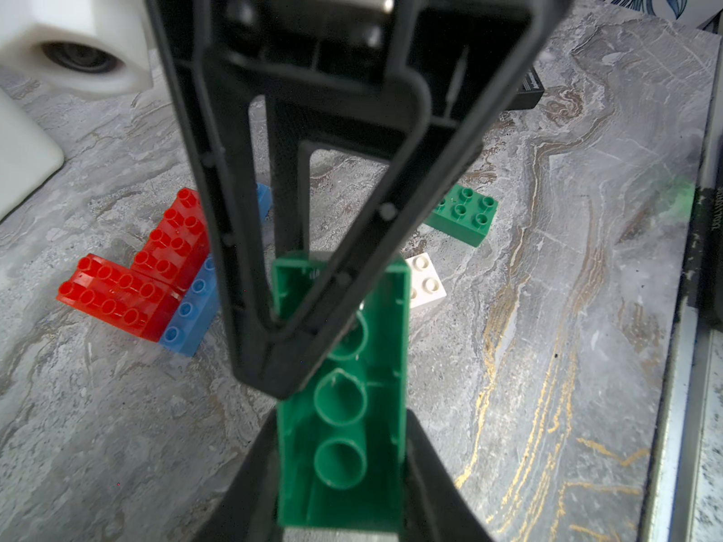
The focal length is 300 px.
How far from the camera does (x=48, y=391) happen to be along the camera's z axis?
7.50 inches

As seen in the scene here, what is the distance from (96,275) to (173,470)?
119mm

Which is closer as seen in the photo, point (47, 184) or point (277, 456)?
point (277, 456)

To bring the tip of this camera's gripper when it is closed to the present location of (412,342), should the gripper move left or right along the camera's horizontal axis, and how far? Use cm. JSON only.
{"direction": "right", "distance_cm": 4.0}

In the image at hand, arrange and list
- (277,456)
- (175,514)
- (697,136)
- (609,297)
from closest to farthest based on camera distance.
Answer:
(277,456) → (175,514) → (609,297) → (697,136)

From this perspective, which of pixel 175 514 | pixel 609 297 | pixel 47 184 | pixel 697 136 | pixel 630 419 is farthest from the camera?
pixel 697 136

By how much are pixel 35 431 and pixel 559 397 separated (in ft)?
1.08

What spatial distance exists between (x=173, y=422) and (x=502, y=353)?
216mm

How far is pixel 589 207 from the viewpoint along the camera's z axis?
25.5 cm

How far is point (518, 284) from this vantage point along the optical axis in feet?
0.75

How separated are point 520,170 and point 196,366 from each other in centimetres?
29.3

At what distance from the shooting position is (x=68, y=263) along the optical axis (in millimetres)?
223

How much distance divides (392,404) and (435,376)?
133 mm

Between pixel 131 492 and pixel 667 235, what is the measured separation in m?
0.41

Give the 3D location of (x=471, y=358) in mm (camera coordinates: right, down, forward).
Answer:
(73, 54, 210)

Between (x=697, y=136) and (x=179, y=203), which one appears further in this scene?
(x=697, y=136)

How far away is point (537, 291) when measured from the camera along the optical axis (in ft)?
0.75

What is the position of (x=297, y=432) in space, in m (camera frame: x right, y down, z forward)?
(-0.018, 0.042, 0.086)

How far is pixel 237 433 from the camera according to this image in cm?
18.7

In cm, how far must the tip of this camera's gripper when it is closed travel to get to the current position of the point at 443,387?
12.2

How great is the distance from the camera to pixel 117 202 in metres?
0.24

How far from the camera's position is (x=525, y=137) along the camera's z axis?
281 millimetres

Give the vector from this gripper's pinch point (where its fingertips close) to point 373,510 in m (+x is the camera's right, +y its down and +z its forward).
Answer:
(0.009, 0.014, -0.012)

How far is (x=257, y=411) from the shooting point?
19.2 cm

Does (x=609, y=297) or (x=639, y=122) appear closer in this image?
(x=609, y=297)

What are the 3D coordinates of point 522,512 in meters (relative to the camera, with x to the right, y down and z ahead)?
(0.089, 0.127, 0.182)

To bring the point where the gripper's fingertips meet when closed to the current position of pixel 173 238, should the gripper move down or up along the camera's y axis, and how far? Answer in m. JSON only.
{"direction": "up", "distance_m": 0.067}
